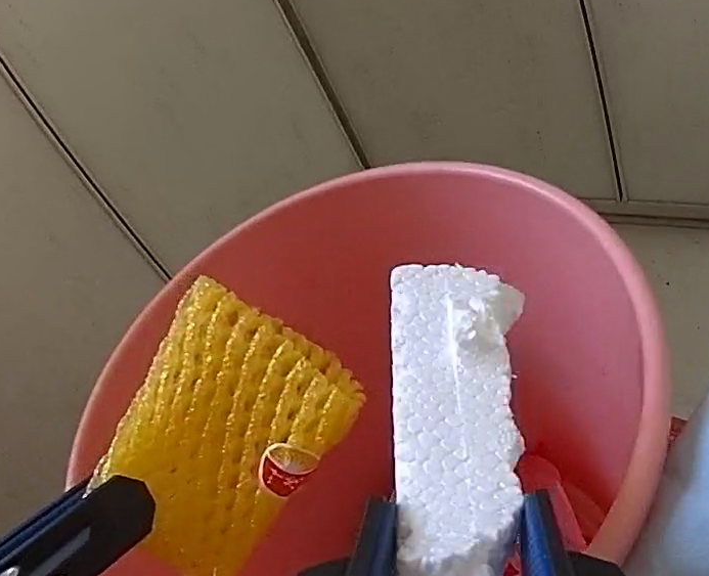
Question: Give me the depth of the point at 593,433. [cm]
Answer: Its depth is about 28.2 cm.

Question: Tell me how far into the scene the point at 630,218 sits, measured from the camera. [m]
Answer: Roughly 0.798 m.

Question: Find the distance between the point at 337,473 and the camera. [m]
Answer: Close to 0.355 m.

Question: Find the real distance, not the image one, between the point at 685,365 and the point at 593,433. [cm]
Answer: The distance is about 46.1 cm.

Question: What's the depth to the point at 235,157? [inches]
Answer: The depth is 29.4 in.

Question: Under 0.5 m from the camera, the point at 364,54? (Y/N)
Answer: N

